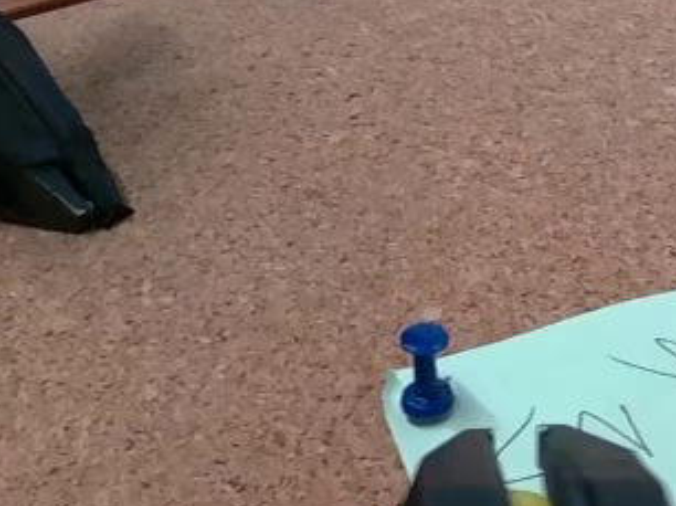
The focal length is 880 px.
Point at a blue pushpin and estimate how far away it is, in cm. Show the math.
Pixel: (423, 372)
Edge pixels: (427, 321), (427, 425)
Size in the image = 425 − 321 = 104 px
Actual size ≈ 1.5 cm
Distance = focal length × actual size / size in the image = 880 × 1.5 / 104 = 12.7 cm
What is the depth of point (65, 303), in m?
0.15
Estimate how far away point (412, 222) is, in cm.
16.2
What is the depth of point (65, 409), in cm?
13.2
